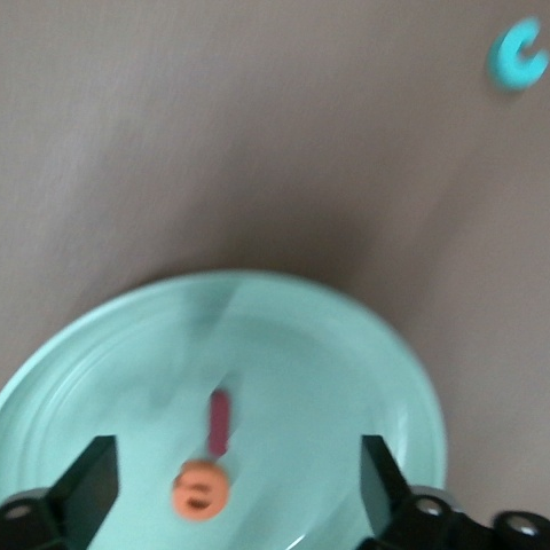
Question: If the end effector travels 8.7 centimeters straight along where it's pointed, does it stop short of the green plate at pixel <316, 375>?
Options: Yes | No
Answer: No

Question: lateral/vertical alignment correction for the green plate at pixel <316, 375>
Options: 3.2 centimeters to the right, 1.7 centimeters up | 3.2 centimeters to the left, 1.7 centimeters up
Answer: 3.2 centimeters to the right, 1.7 centimeters up

